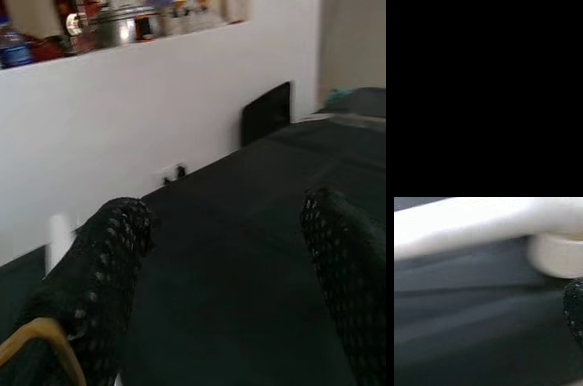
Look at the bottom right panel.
<question>Depth difference? the spot at (462, 266) vs. the leg at (395, 236). I need it in centimetres.</question>
<answer>About 6.5 cm further away.</answer>
<question>Judging by depth only, is the spot at (414, 254) nearer to the viewer than the spot at (446, 262)?</question>
<answer>yes</answer>
<question>Tell which is farther away: the spot at (525, 312) or the spot at (442, 235).</question>
<answer>Probably the spot at (525, 312).</answer>
